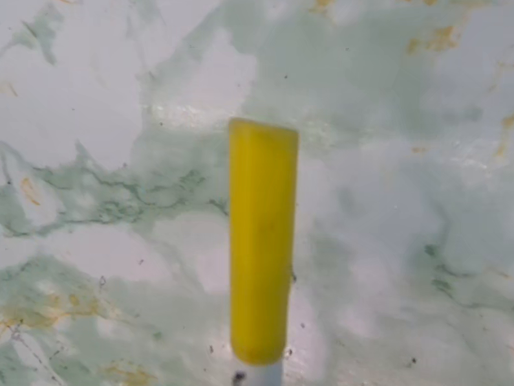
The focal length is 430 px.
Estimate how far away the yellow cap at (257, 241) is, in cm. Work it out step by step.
Real size ≈ 1.0 cm
Opposite edges: (230, 241), (292, 241)
Size in pixels = 292 − 230 = 62 px
Distance from the camera = focal length × real size ÷ size in pixels = 430 × 1.0 ÷ 62 = 6.9 cm
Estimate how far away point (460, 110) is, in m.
0.121
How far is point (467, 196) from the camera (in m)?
0.123
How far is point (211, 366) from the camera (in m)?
0.157
